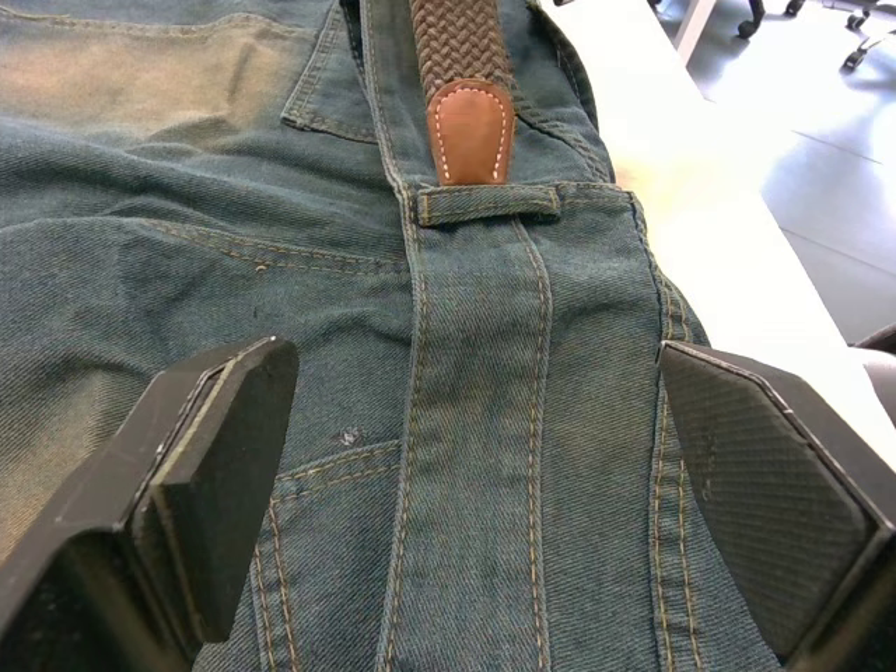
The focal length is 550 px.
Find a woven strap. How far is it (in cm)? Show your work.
Position in the image: (458, 38)
Opposite edges: (418, 51), (501, 39)
Apparent size = √((501 − 418)² + (51 − 39)²) = 84 px
Physical size ≈ 3.3 cm
Depth = focal length × physical size ÷ apparent size = 550 × 3.3 ÷ 84 = 21.6 cm
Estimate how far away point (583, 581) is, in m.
0.155
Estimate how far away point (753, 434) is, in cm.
7.4
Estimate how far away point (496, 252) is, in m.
0.206
